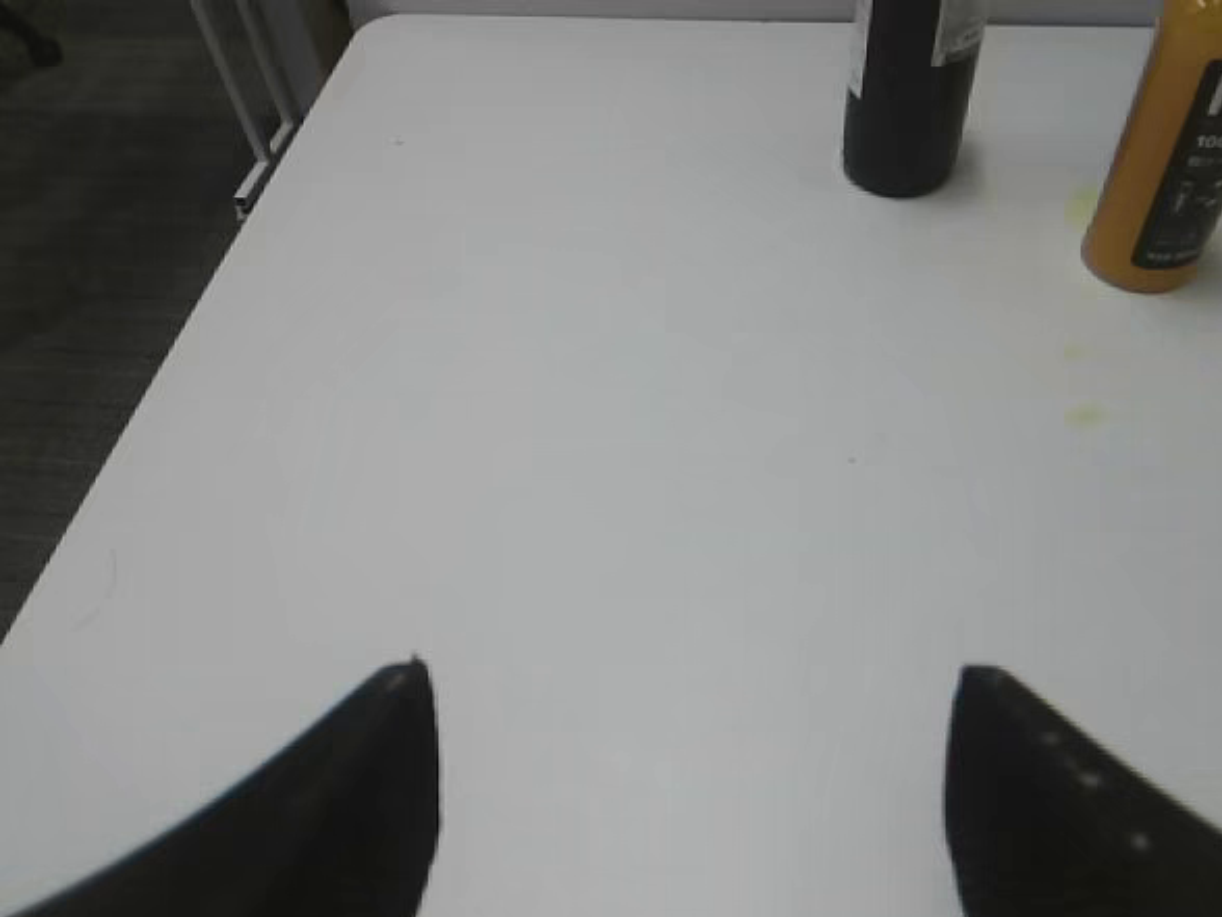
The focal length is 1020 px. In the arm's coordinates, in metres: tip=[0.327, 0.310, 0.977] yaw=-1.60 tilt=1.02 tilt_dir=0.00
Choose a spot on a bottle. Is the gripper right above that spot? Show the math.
Bottle: pixel (1220, 53)
Spot straight below the gripper: below the image
Gap right in the image ≈ 0.198 m
Gap up in the image ≈ 0.315 m
Image right, in the arm's axes = (cos(yaw), sin(yaw)) = (cos(-1.60), sin(-1.60)) = (-0.029, -1.000)
Image up, in the arm's axes = (-sin(yaw), cos(yaw)) = (1.000, -0.029)
Move = gap right × image right + gap up × image up = 0.198 × (-0.029, -1.000) + 0.315 × (1.000, -0.029) = (0.309, -0.207) m
New position = tip + move = (0.327, 0.310) + (0.309, -0.207) = (0.636, 0.103) m
Length of the move = √(0.309² + (-0.207)²) = 0.372 m
Lined up (within 0.02 m)? 0.372 ≥ 0.02, so no
